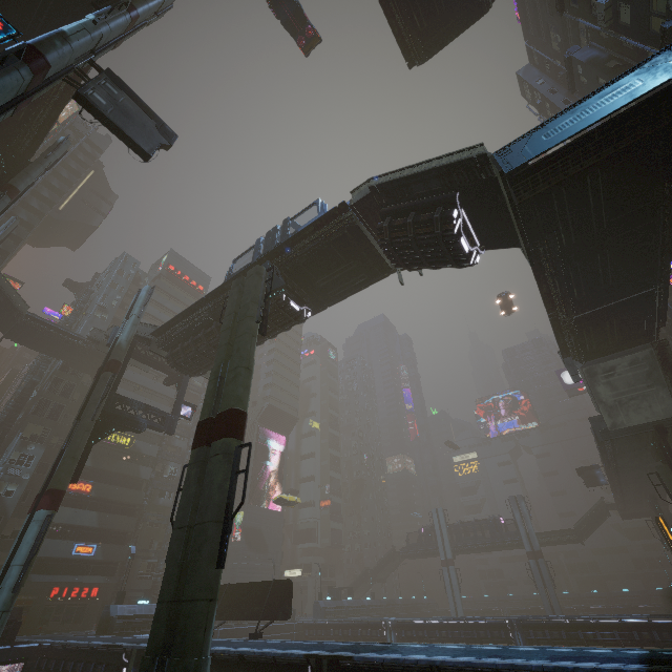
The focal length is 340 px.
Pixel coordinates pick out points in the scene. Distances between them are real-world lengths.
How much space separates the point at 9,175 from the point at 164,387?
33372 millimetres

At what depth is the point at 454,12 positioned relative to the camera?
20125 mm

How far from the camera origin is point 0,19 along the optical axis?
36.4 feet

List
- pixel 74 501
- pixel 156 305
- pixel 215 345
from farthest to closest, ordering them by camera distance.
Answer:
pixel 156 305 → pixel 74 501 → pixel 215 345

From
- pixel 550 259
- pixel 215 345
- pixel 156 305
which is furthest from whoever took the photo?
pixel 156 305

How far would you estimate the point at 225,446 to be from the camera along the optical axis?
444 inches

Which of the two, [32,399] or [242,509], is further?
[242,509]

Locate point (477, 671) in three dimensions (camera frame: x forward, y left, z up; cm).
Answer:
(1038, -436, -1037)

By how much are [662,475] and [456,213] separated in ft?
90.2

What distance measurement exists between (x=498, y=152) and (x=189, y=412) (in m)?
29.4

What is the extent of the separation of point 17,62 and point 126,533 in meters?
46.9

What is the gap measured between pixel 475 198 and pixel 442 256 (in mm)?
2734

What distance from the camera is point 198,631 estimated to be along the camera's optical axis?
8.44 m

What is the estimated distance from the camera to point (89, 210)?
59500 mm

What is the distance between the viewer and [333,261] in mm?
19578

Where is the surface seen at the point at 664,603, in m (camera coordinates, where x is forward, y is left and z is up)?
(53.53, -52.28, -42.57)

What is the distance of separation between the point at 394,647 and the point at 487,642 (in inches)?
1118

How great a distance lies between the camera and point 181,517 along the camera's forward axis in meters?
10.8

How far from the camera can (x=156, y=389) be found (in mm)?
50438

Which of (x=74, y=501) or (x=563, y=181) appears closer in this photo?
(x=563, y=181)

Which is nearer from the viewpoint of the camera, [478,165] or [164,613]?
[164,613]

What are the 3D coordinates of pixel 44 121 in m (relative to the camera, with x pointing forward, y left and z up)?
(24.69, 21.41, 15.78)

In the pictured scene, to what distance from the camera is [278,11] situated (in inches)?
933
